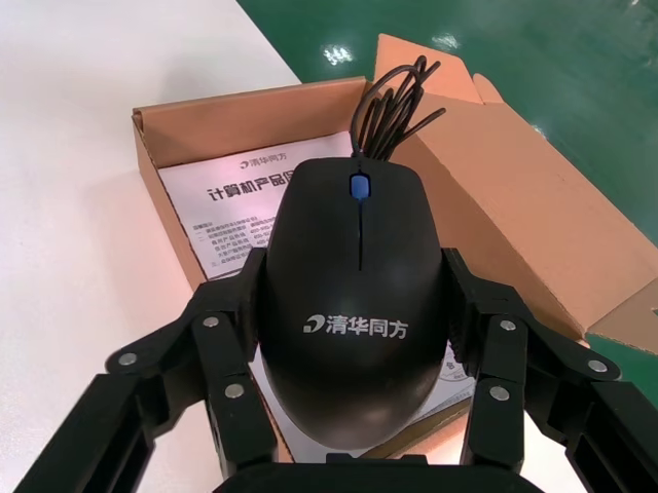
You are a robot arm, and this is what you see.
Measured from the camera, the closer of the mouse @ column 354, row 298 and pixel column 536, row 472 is the mouse @ column 354, row 298.
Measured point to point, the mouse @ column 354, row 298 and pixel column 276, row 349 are 0.028 m apart.
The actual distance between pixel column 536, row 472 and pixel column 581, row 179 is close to 0.287 m.
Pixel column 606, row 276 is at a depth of 0.300 m.
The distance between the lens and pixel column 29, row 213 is 0.262 m.
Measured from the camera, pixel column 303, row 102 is 0.318 m away.
